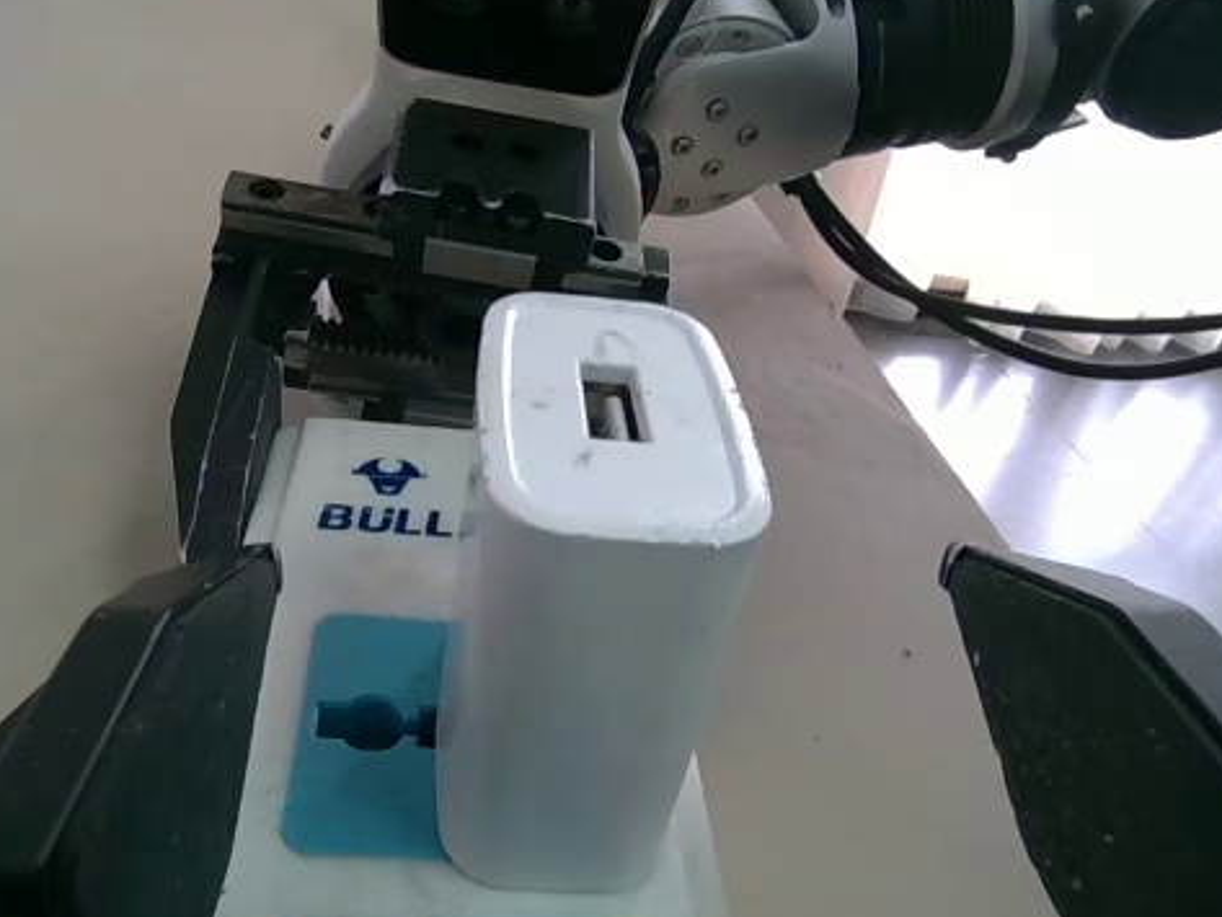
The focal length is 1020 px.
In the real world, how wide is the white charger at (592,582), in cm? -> 2.3 cm
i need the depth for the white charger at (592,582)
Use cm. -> 8.5 cm
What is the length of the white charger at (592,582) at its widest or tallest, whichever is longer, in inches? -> 2.5 in
